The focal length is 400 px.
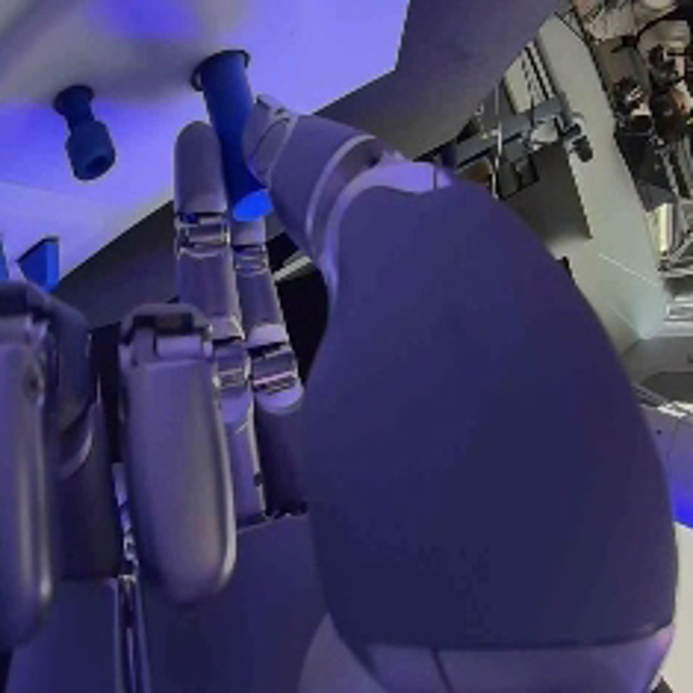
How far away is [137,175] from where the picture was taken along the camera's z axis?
0.162 meters

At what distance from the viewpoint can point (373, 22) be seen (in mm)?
153

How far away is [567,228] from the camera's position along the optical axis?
134.8 centimetres

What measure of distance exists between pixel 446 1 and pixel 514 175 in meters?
1.382

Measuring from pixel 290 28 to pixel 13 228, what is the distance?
0.133 meters

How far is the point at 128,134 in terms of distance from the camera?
0.125 metres

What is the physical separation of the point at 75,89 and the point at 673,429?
1.745 feet

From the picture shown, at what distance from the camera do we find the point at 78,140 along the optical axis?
8.7cm

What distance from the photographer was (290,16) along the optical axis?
118mm

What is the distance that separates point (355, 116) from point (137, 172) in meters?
0.170

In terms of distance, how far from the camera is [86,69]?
0.271 feet

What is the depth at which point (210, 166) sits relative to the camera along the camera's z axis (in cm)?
11.9

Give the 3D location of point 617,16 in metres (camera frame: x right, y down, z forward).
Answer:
(1.694, -1.550, 1.743)

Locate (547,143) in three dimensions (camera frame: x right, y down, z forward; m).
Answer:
(0.790, -0.614, 1.348)

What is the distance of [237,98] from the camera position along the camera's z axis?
11.5cm

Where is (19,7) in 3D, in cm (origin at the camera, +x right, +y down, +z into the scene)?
(-7.1, -5.5, 5.4)
